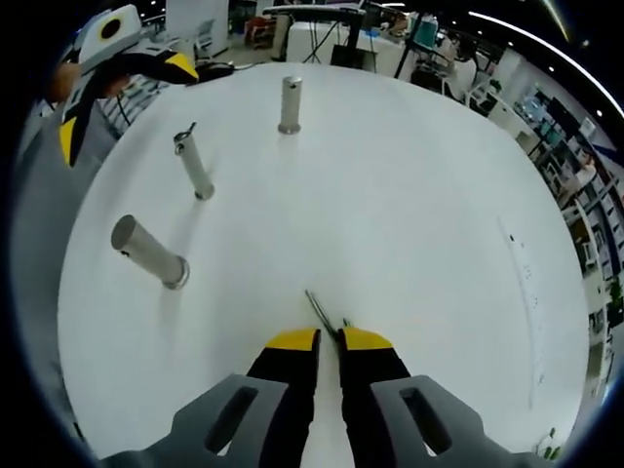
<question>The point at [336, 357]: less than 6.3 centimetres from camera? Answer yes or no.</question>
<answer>no</answer>
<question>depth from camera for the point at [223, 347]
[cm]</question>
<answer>10.7 centimetres</answer>
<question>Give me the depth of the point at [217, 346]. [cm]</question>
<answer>10.6 centimetres</answer>
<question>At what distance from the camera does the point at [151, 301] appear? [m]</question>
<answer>0.108 metres</answer>
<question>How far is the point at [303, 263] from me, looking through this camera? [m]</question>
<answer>0.142 metres</answer>
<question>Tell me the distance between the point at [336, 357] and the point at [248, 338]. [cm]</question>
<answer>5.7 centimetres</answer>
